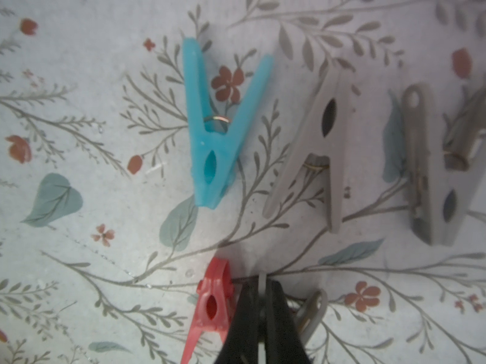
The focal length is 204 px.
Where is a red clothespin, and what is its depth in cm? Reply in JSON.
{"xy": [211, 306], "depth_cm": 8.8}
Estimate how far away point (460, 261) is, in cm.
9.0
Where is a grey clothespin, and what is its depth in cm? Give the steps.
Position in the image: (312, 310)
Endpoints: (300, 307), (320, 321)
Apparent size = √((320 - 300)² + (321 - 307)²) = 24 px
True size ≈ 1.2 cm
Depth = focal length · true size / apparent size = 204 · 1.2 / 24 = 10.2 cm
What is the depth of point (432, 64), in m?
0.074
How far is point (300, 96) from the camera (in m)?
0.079
